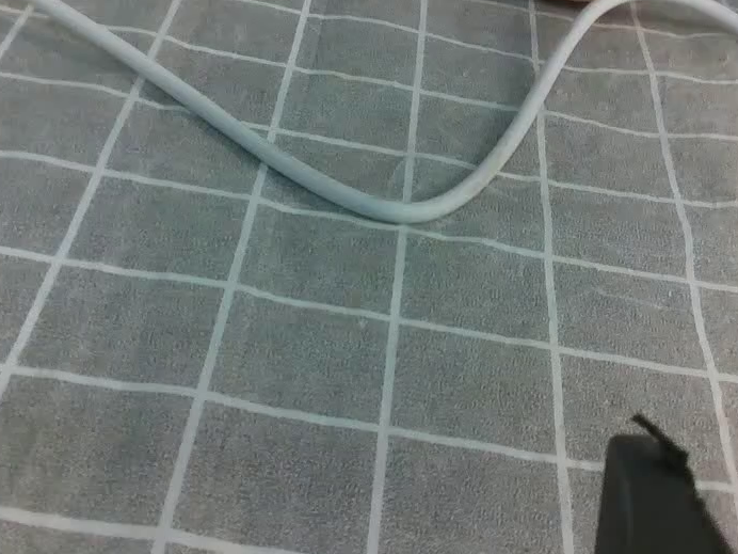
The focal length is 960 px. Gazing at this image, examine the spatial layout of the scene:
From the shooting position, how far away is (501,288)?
28.2cm

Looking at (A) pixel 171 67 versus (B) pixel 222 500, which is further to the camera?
(A) pixel 171 67

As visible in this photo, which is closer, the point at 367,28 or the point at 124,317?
the point at 124,317

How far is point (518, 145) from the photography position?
32.3cm

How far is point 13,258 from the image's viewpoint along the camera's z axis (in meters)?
0.259

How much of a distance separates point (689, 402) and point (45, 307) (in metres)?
0.174

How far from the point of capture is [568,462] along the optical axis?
0.800ft

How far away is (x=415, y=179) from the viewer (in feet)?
1.011

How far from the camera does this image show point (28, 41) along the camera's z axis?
32.1cm

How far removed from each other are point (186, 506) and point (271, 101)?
157 mm

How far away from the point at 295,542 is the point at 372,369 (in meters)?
0.052

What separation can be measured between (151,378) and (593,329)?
12.4 cm

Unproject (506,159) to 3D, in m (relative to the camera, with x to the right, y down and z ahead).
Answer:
(0.045, -0.039, 0.316)

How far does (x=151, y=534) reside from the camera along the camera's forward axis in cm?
21.6

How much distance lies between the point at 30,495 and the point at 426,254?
0.420 ft

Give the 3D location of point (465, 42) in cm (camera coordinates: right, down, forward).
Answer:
(3.7, -9.0, 36.8)

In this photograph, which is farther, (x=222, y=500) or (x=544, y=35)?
(x=544, y=35)

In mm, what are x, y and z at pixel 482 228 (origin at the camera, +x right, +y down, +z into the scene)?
(35, -15, 298)

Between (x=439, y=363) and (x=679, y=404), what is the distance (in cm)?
6.7

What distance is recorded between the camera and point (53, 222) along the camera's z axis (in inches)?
10.69

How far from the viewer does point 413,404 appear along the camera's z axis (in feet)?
0.815
